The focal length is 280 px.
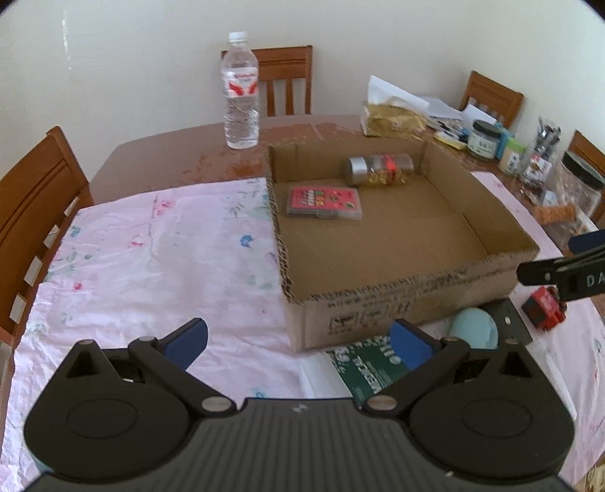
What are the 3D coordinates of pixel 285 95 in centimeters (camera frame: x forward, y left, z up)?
(109.4, 6.0, 69.1)

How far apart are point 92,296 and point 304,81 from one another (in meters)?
1.172

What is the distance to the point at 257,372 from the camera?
210 mm

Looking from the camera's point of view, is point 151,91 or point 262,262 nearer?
point 262,262

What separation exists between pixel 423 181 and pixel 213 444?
42.8cm

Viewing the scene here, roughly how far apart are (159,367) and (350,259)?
22.8 centimetres

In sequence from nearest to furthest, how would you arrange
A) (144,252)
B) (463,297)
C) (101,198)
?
1. (463,297)
2. (144,252)
3. (101,198)

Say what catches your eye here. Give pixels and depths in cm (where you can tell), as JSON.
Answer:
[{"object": "flat pink-red packet", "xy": [323, 203], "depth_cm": 32.5}, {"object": "cardboard box", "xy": [362, 303], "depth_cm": 18.2}, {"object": "gold tissue pack", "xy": [393, 117], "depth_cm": 50.0}, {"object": "pink floral cloth", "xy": [151, 257], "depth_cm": 29.1}, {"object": "black plate", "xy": [506, 322], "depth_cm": 22.4}, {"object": "glass jar", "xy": [377, 170]}]

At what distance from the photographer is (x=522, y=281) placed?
0.162 meters

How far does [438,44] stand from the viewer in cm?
100.2

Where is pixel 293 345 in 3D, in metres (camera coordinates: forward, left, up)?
(0.214, 0.004, -0.072)

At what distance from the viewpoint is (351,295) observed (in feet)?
0.568

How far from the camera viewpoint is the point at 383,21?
918mm

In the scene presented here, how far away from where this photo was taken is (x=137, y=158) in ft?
1.603

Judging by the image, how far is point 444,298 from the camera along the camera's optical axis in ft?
0.684

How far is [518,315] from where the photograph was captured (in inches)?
9.02

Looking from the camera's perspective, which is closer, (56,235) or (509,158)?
(56,235)

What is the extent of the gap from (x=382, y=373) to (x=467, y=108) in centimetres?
152.9
